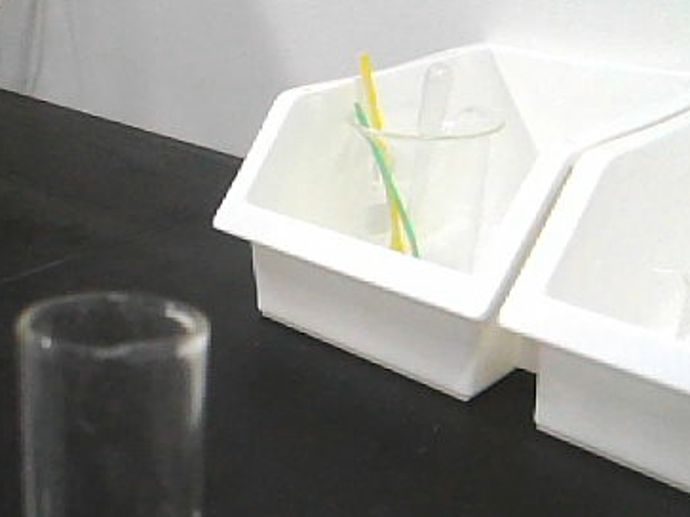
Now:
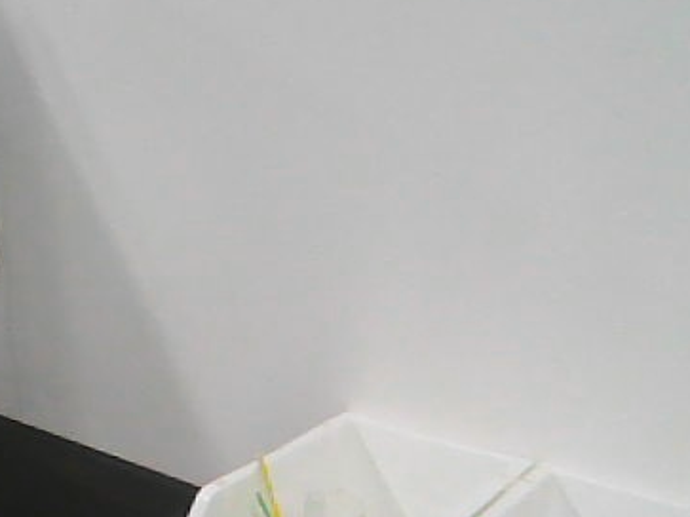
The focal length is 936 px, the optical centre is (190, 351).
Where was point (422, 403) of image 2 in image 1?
[592, 13]
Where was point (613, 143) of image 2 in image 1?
out of view
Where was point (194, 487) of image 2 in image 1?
hidden
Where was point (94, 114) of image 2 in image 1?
out of view
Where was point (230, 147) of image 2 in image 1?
out of view
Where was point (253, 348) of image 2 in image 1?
out of view
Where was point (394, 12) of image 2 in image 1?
out of view
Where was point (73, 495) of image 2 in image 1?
[134, 171]
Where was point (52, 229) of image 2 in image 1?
out of view
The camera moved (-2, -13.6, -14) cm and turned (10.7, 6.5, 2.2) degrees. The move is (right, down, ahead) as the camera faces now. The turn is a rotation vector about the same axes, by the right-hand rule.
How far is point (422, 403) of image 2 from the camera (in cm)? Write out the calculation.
Match in image 1: (592, 13)
Lens distortion: small
Corrected for the turn = (592, 13) rotated by (-10.7, -6.5, -2.2) degrees = (447, 198)
Parallax in y = 198 - 403 = -205 px
Pixels from centre = 198 - 351 = -153 px
Depth = (focal length * move down - pixels from centre * move ahead) / parallax = (936 * (-13.6) - (-153) * (-14)) / (-205) = (-12729.6 - 2142) / (-205) = -14871.6 / (-205) = 72.5 cm
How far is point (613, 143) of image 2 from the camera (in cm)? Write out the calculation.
Match in image 1: out of view, so can't triangulate
Depth by eye ≈ 60.0 cm
